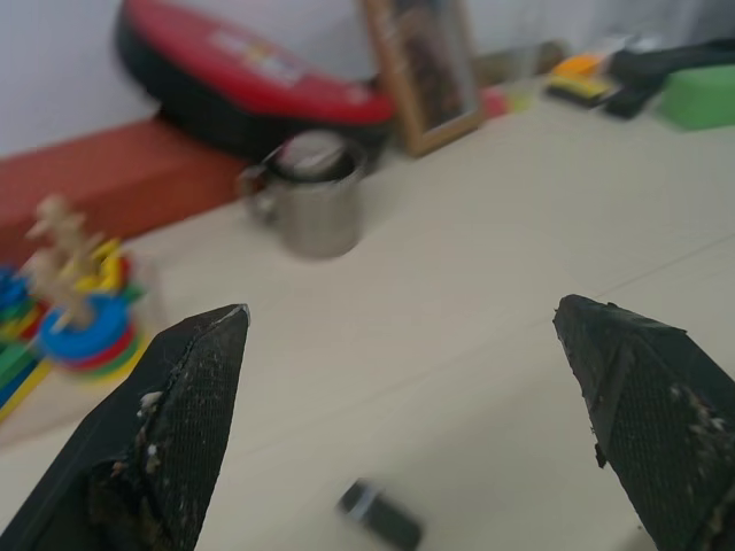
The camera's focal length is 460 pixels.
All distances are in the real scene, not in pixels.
1. Straight-line distance, pixel (261,193) to pixel (563,339)?
33.9cm
2. camera to pixel (698,528) longer than camera to pixel (204,325)? (Y/N)
N
3. Estimate the camera's range to pixel (563,339).
10.4cm
4. I'd like to know the distance between pixel (207,414) and pixel (225,326).
1.8cm
